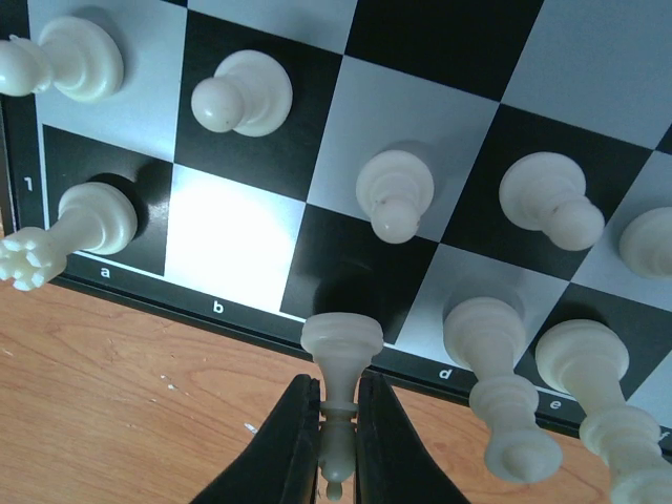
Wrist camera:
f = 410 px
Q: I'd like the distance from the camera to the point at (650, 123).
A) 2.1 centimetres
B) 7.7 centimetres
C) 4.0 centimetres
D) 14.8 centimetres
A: B
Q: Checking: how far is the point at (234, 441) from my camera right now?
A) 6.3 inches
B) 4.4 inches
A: A
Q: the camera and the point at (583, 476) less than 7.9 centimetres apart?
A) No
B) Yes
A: A
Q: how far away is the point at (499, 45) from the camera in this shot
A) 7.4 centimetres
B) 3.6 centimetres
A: A
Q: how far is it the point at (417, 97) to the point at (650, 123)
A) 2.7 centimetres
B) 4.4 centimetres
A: B
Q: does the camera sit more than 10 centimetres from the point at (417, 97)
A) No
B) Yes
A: A
